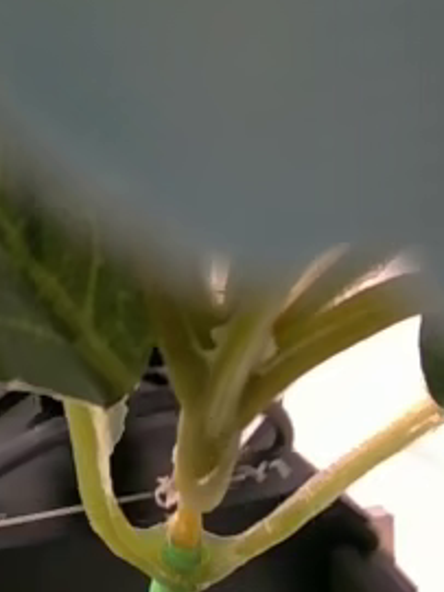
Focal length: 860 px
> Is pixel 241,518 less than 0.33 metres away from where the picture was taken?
yes
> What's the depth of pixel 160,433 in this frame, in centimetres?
22 centimetres
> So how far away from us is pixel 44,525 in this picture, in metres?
0.19 metres
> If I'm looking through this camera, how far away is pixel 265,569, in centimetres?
20 centimetres
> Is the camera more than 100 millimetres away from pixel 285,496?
yes
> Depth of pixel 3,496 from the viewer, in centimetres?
20 centimetres
